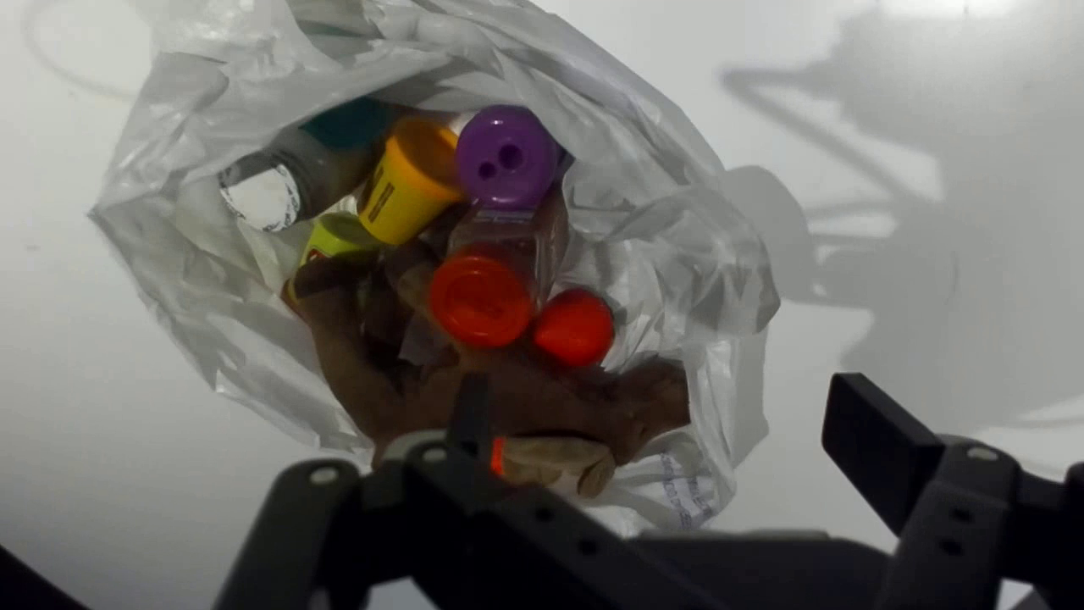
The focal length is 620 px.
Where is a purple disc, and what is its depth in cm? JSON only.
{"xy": [506, 149], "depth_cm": 27.6}
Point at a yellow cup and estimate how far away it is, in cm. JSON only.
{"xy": [416, 189], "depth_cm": 30.3}
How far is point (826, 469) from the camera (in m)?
0.400
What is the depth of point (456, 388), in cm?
31.9
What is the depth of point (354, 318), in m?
0.327
